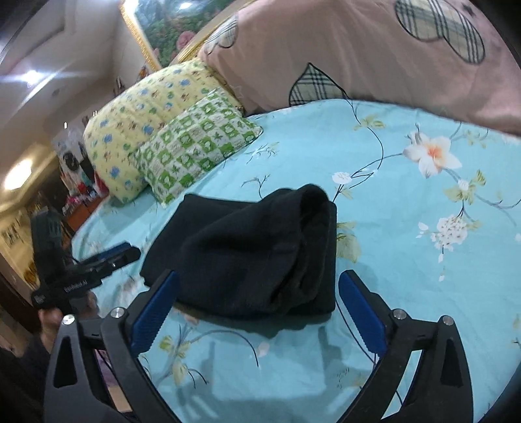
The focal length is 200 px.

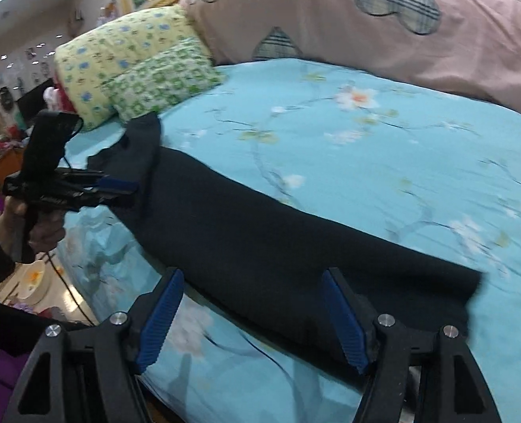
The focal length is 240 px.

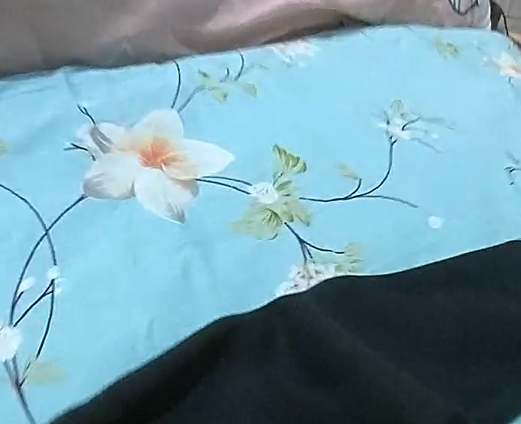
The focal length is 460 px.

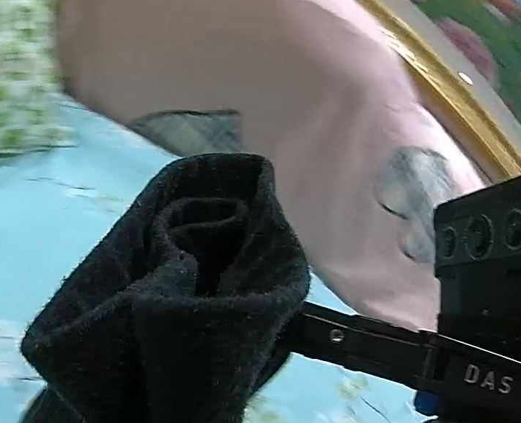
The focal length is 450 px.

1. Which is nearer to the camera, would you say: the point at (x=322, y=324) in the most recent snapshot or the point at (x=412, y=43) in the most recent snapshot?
The point at (x=322, y=324) in the most recent snapshot is closest.
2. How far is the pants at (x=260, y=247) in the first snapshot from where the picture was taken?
Its depth is about 7.0 in.
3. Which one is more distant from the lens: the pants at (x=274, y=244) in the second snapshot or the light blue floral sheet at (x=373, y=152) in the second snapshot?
The light blue floral sheet, I'd say.
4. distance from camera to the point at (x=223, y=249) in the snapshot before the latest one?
It's about 11.0 in away.
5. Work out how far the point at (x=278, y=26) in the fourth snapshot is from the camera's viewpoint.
Around 23.7 in.
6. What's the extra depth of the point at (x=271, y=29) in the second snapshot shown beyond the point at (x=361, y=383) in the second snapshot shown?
About 17.3 in further away.
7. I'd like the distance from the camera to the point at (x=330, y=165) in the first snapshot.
Approximately 12.5 in.
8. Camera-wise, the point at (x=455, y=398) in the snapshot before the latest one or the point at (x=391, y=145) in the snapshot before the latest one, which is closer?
The point at (x=455, y=398) in the snapshot before the latest one is nearer the lens.
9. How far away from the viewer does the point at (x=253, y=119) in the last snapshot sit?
Its depth is about 25.6 in.
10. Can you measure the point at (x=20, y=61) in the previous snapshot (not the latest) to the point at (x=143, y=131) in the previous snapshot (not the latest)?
Looks like 5.2 in.
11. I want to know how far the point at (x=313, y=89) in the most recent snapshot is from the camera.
Its depth is about 25.2 in.
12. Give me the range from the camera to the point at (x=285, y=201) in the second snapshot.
Depth: 11.5 in.
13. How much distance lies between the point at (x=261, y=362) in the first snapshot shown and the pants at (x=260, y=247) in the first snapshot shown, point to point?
Close to 4.6 in.
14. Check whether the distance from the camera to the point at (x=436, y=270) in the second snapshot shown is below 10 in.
yes
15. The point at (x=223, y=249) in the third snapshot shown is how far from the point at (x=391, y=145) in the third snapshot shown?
About 7.2 in, straight-line.
